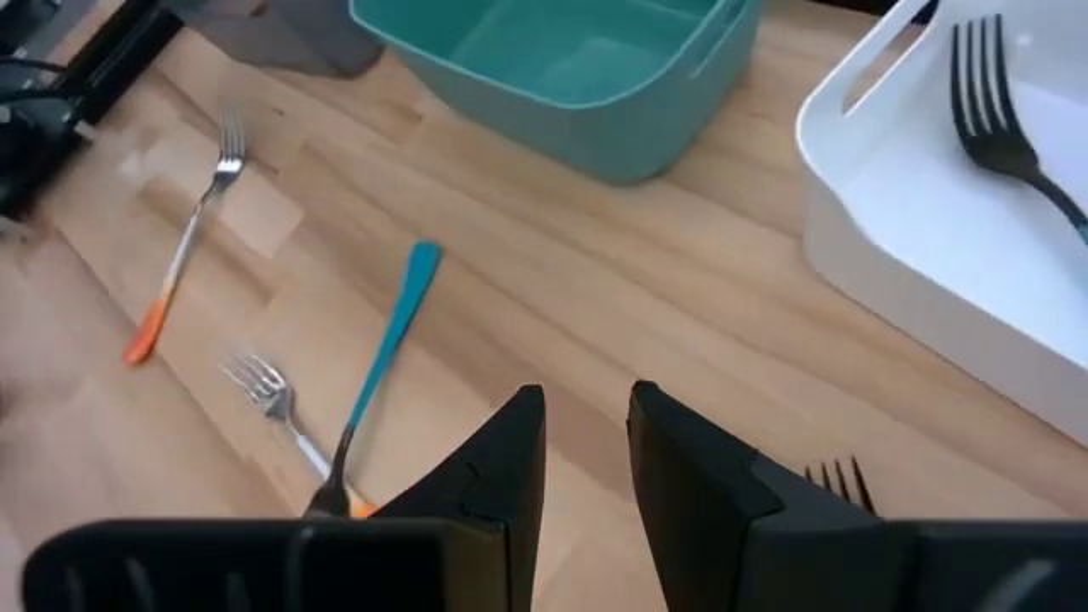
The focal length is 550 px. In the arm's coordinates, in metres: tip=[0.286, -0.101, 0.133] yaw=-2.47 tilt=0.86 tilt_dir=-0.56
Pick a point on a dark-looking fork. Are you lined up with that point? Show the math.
Dark-looking fork: pixel (1003, 126)
Spot straight below the gripper: (686, 487)
Offset right in the image ≈ 0.147 m
Offset up in the image ≈ 0.138 m
Image right, in the arm's axes = (cos(yaw), sin(yaw)) = (cos(-2.47), sin(-2.47)) = (-0.783, -0.622)
Image up, in the arm's axes = (-sin(yaw), cos(yaw)) = (0.622, -0.783)
Move = offset right × image right + offset up × image up = 0.147 × (-0.783, -0.622) + 0.138 × (0.622, -0.783) = (-0.029, -0.199) m
Target = tip + move = (0.286, -0.101) + (-0.029, -0.199) = (0.257, -0.300) m
Distance to move = √((-0.029)² + (-0.199)²) = 0.201 m
Lined up (within 0.02 m)? 0.201 ≥ 0.02, so no
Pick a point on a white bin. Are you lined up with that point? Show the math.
White bin: pixel (884, 203)
Spot straight below the gripper: (686, 487)
Offset right in the image ≈ 0.099 m
Offset up in the image ≈ 0.115 m
Image right, in the arm's axes = (cos(yaw), sin(yaw)) = (cos(-2.47), sin(-2.47)) = (-0.783, -0.622)
Image up, in the arm's axes = (-sin(yaw), cos(yaw)) = (0.622, -0.783)
Move = offset right × image right + offset up × image up = 0.099 × (-0.783, -0.622) + 0.115 × (0.622, -0.783) = (-0.006, -0.152) m
Target = tip + move = (0.286, -0.101) + (-0.006, -0.152) = (0.280, -0.253) m
Distance to move = √((-0.006)² + (-0.152)²) = 0.152 m
Lined up (within 0.02 m)? 0.152 ≥ 0.02, so no
